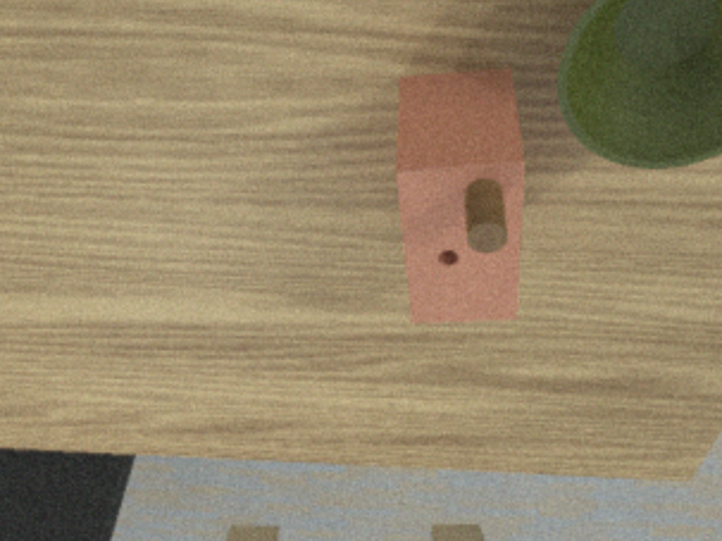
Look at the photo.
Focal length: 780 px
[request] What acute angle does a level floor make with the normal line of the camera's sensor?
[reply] 46 degrees
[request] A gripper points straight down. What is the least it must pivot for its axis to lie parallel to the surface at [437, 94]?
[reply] 0 degrees
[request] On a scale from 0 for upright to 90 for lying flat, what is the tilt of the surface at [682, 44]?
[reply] 89 degrees
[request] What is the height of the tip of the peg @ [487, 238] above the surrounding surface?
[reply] 23 mm
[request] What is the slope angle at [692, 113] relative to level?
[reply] 56 degrees
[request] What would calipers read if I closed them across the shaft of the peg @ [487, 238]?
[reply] 13 mm
